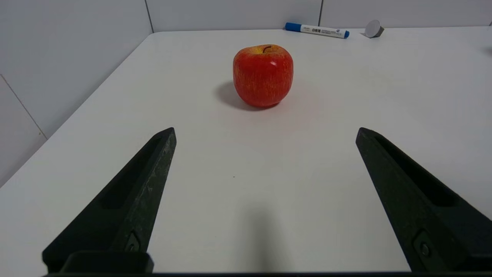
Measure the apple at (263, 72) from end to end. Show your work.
Real size ≈ 8.3 cm
Endpoints: (263, 45), (263, 107)
Size in pixels = 107 - 45 = 62 px
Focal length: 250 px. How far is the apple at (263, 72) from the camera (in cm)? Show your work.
Distance = focal length * real size / size in pixels = 250 * 8.3 / 62 = 33.5 cm
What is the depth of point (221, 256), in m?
0.212
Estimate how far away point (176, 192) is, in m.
0.259
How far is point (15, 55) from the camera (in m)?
0.305
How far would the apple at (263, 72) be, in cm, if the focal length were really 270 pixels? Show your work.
Distance = focal length * real size / size in pixels = 270 * 8.3 / 62 = 36.1 cm
